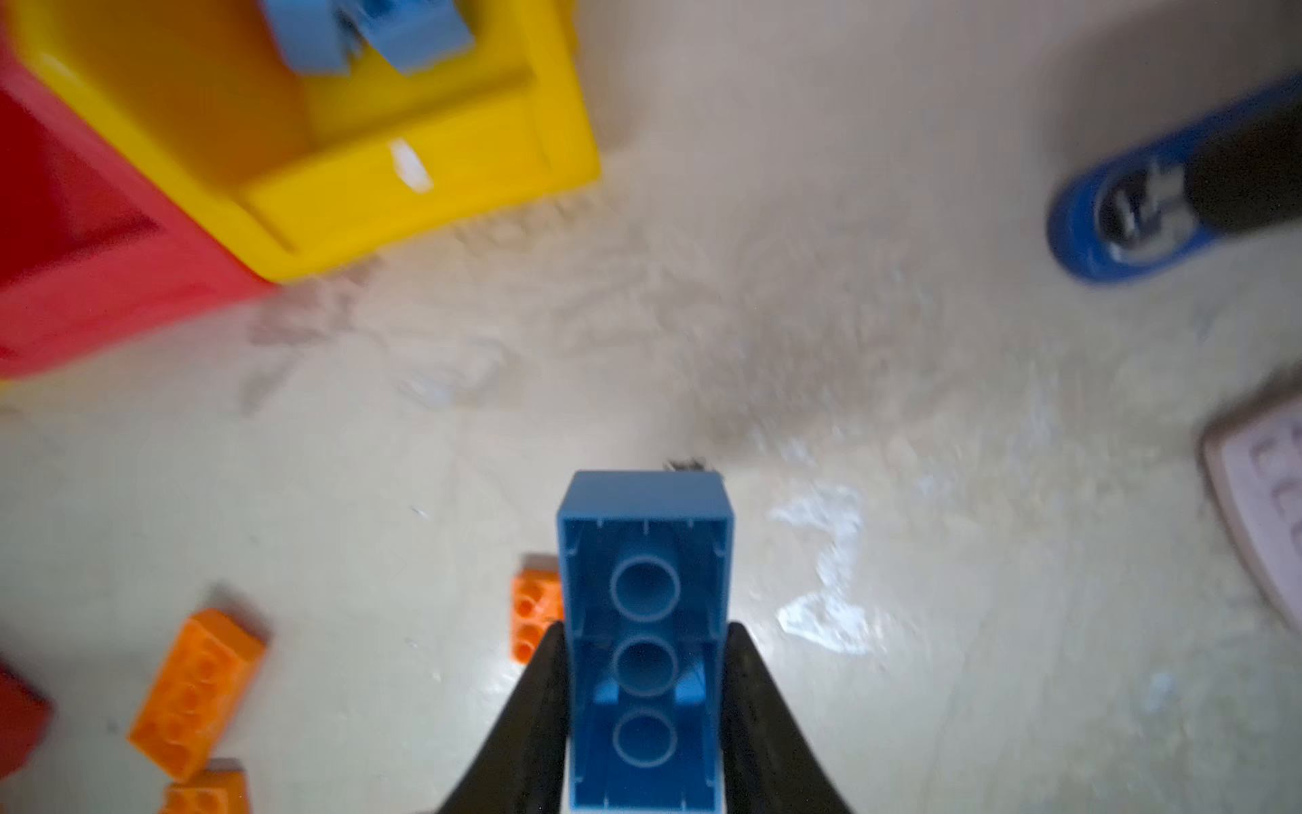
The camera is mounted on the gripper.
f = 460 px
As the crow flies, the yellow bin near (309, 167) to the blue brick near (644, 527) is five inches.
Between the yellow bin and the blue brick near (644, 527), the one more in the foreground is the blue brick.
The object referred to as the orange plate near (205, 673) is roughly three inches long.
